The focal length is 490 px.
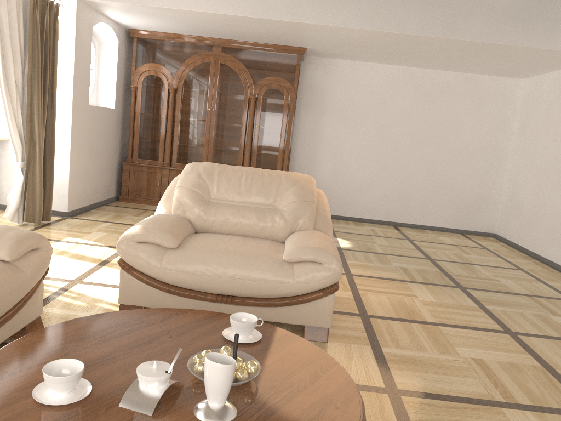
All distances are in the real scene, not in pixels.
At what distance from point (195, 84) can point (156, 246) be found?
419 cm

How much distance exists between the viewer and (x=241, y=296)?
2.80m

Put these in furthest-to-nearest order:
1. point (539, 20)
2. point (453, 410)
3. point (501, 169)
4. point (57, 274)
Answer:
1. point (501, 169)
2. point (539, 20)
3. point (57, 274)
4. point (453, 410)

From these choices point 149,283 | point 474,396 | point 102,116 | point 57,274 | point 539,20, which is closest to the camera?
point 474,396

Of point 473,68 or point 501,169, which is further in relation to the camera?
point 501,169

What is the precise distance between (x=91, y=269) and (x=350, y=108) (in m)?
4.58

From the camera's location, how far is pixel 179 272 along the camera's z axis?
8.99 feet

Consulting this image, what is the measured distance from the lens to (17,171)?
15.3 ft

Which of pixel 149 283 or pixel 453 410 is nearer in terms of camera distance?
pixel 453 410

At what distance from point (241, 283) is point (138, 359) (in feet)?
3.94

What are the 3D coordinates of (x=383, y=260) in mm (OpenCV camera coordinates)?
(1053, 514, 4981)

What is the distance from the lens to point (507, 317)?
11.9 feet

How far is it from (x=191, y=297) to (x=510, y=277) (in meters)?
3.51

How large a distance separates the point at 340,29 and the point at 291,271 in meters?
3.27

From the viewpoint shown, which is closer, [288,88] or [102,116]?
[102,116]

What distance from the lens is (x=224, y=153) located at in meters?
6.62

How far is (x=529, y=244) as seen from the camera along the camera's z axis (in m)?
6.18

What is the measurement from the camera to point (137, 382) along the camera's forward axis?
1351 millimetres

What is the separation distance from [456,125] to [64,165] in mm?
5231

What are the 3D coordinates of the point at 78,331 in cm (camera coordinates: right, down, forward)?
(-71, 43, 172)

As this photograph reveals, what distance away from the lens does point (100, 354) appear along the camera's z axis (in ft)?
5.15

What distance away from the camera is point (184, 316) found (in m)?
1.96

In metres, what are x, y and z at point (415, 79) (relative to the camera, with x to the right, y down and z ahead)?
(1.93, -1.87, 6.93)
